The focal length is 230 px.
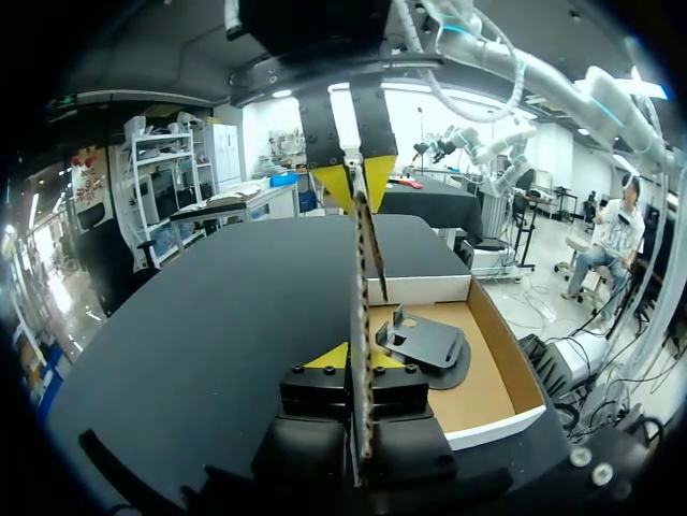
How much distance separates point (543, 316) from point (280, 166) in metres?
4.82

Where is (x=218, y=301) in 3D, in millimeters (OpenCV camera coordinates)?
(-219, 58, 317)

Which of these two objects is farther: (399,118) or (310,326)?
(399,118)

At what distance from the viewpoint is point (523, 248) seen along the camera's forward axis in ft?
6.76

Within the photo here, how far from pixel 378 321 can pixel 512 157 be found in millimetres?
1720

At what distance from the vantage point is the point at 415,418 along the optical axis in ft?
0.20

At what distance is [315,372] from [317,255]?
1.272ft

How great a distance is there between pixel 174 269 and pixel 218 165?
352.4 cm

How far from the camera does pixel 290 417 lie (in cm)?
6.3

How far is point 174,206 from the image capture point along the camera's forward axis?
2.24 meters

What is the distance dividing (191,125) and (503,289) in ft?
14.51

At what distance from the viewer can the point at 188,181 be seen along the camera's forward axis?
2587mm

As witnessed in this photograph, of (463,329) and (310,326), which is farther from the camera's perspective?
(310,326)

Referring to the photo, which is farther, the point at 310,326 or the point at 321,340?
the point at 310,326

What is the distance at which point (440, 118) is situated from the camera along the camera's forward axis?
3.57 m

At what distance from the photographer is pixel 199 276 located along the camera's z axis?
39.2 centimetres

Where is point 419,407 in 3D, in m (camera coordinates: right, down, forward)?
(0.023, 0.051, 0.067)

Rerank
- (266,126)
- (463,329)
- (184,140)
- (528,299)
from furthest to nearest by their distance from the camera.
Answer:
(266,126)
(184,140)
(528,299)
(463,329)

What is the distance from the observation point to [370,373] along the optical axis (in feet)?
0.24

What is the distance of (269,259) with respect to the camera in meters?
0.45

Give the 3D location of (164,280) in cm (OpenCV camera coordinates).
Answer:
(-43.1, 3.2, 38.3)

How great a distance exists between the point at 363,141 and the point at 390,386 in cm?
12.6

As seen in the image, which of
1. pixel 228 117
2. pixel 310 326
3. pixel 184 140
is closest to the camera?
pixel 310 326
